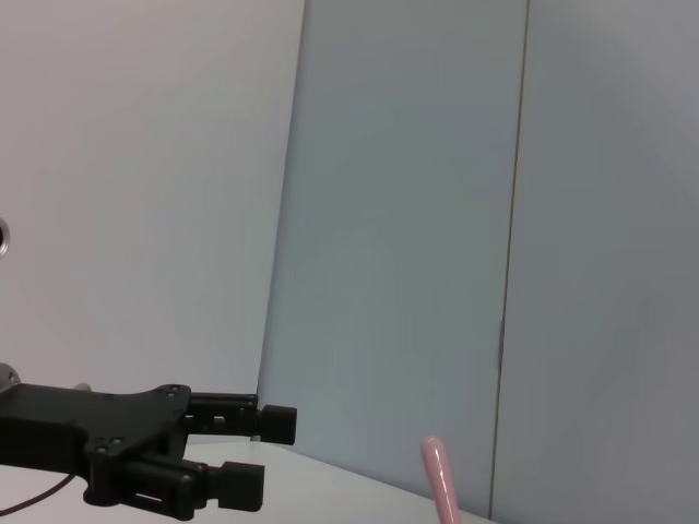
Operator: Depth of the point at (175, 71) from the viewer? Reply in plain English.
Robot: Relative to the camera, the point at (175, 71) sits at a depth of 33.6 inches.
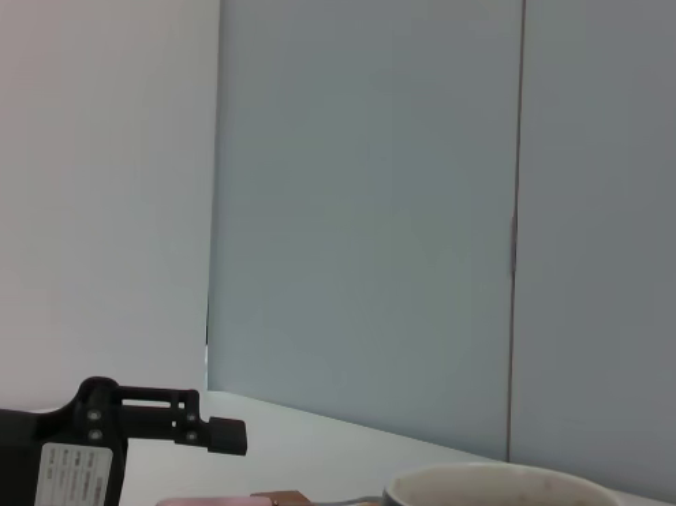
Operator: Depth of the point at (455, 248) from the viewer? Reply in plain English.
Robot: Relative to the camera, the point at (455, 248) sits at a depth of 28.4 inches.
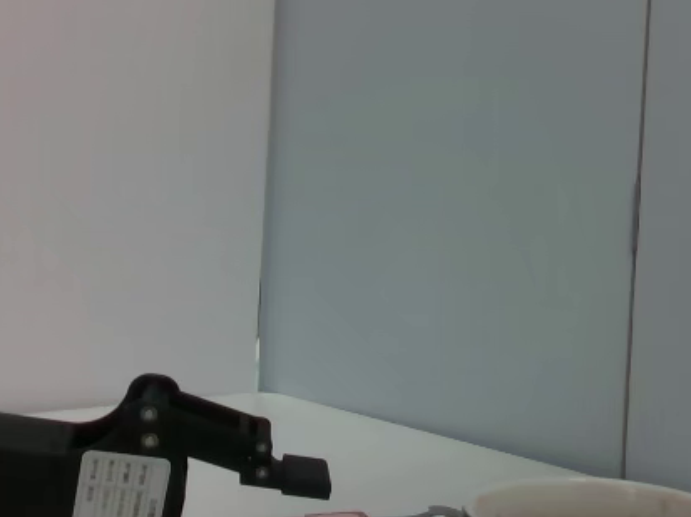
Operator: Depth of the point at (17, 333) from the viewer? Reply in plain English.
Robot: Relative to the camera, the point at (17, 333) sits at a depth of 31.7 inches.
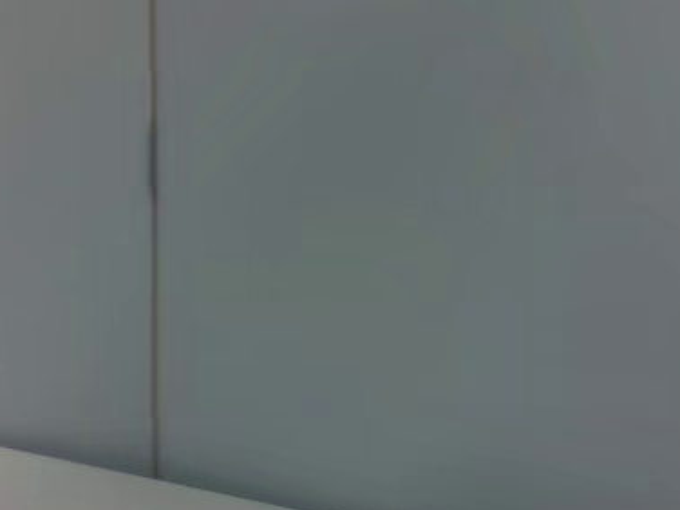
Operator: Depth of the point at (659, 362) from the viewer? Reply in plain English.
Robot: Relative to the camera, the point at (659, 362) sits at a depth of 18.8 inches.
